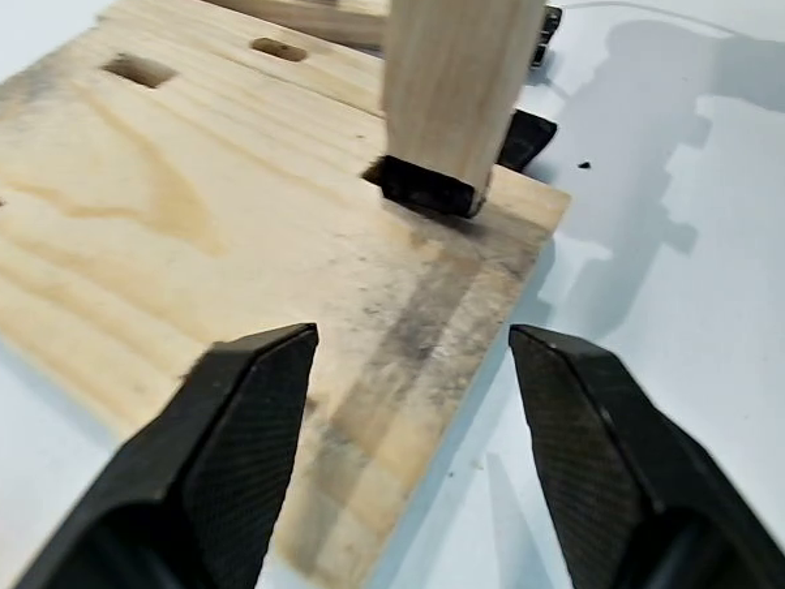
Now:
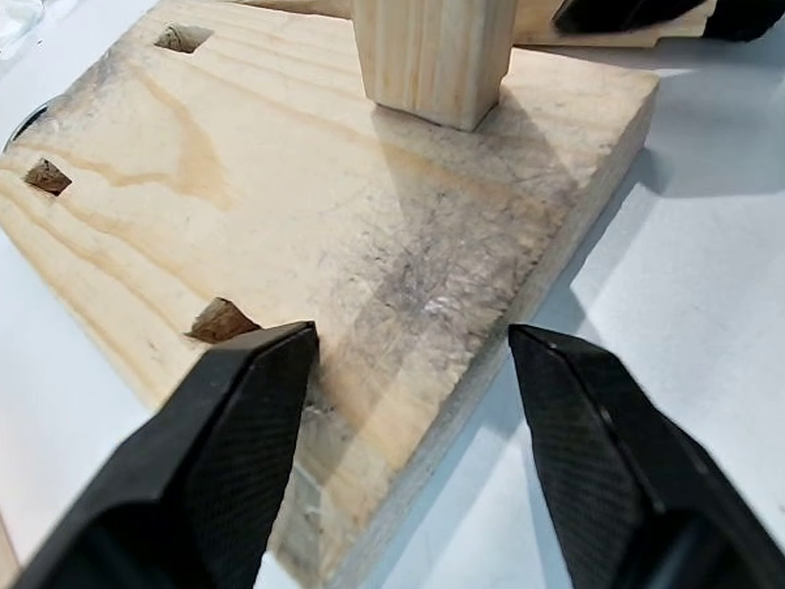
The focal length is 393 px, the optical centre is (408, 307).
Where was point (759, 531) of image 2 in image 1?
on the gripper
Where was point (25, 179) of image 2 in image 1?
out of view
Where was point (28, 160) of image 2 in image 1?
out of view
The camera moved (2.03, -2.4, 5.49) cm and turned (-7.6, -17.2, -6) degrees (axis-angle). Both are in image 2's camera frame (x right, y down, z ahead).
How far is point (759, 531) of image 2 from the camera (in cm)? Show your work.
In image 1: it moves with the camera, so can't triangulate
Depth ≈ 5.1 cm
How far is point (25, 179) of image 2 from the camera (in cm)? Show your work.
In image 1: out of view, so can't triangulate
Depth ≈ 16.8 cm
